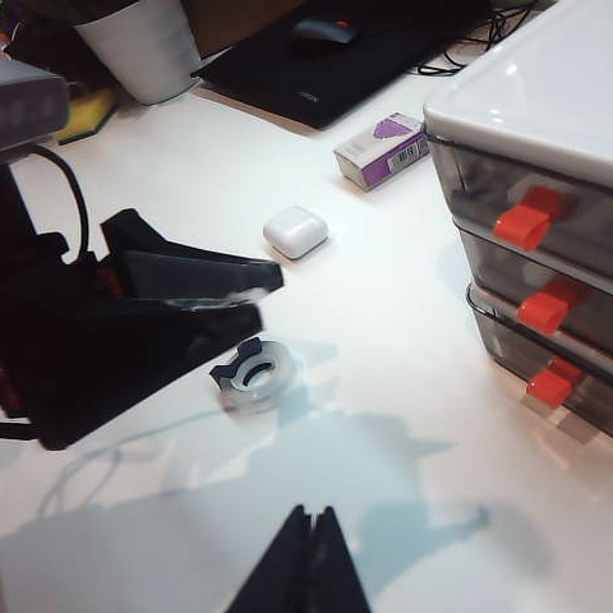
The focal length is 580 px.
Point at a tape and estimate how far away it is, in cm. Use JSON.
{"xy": [257, 373], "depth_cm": 39.5}
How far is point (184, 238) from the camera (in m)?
0.57
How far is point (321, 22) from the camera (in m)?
0.75
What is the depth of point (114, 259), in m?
0.26
